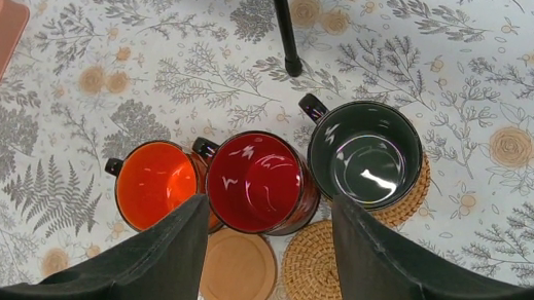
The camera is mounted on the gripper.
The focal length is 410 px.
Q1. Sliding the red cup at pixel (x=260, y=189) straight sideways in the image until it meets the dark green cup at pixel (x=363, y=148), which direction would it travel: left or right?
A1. Right

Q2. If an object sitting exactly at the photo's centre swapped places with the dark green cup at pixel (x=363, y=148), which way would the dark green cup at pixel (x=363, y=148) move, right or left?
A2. Left

